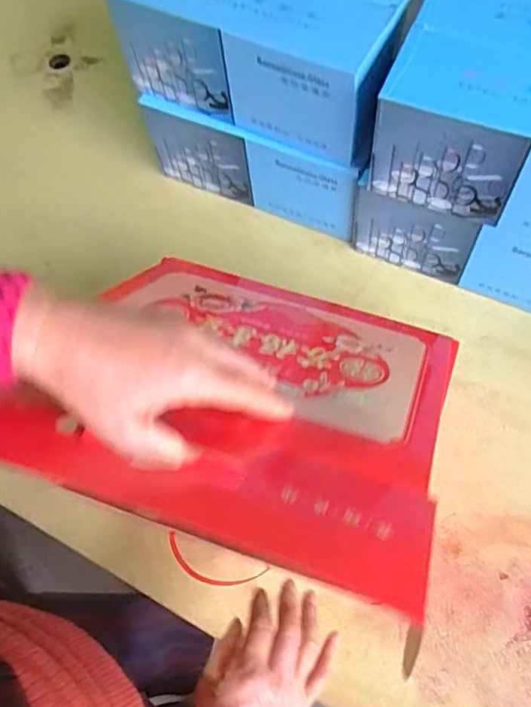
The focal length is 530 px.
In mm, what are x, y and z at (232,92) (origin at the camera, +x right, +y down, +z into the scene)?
(-33, -280, 662)

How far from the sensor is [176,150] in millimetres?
770

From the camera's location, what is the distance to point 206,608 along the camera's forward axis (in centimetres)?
53.7

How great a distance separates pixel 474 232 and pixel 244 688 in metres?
0.527

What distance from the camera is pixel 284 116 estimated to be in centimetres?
64.8

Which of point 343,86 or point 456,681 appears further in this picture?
point 343,86

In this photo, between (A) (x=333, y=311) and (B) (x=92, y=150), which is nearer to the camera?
(A) (x=333, y=311)

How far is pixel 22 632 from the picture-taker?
0.332m

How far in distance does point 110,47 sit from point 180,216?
33.0cm

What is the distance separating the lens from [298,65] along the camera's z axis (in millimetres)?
585

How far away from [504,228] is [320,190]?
225mm

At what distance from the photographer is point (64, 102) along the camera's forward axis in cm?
91.5

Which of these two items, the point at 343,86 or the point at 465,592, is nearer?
the point at 465,592

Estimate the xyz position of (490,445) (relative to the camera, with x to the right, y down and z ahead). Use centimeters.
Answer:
(26.7, 11.3, 59.6)

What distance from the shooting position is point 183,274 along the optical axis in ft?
1.885

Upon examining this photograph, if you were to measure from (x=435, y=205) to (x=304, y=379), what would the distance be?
31.1cm

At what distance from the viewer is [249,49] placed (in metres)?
0.606

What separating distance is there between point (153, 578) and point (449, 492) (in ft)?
1.153

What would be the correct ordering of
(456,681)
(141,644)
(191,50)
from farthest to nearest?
(191,50)
(141,644)
(456,681)

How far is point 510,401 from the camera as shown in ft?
2.036

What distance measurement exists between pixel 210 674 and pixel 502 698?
31.7 cm

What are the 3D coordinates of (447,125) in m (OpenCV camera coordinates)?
(0.172, -0.203, 0.532)

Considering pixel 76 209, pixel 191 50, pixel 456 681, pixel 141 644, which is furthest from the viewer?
pixel 76 209
